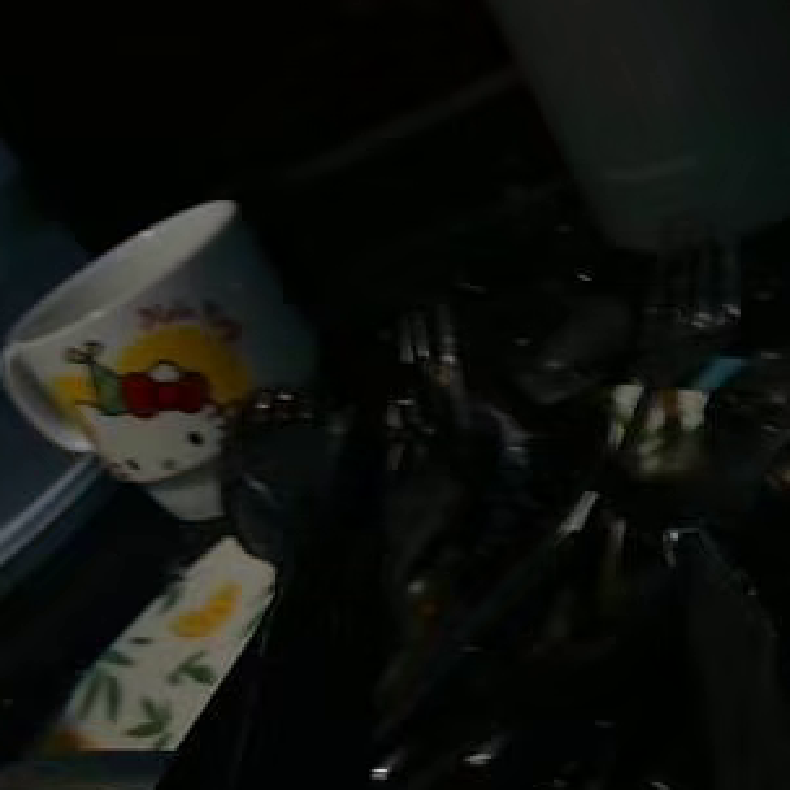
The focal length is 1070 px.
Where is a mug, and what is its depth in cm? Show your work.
Pixel: (128, 365)
Opposite edges: (93, 453), (244, 229)
Apparent size = √((244 − 93)² + (453 − 229)²) = 270 px
True size ≈ 8.7 cm
Depth = focal length × true size / apparent size = 1070 × 8.7 / 270 = 34.5 cm
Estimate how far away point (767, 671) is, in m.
0.083
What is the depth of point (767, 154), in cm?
32.3
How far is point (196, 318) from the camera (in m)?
0.321
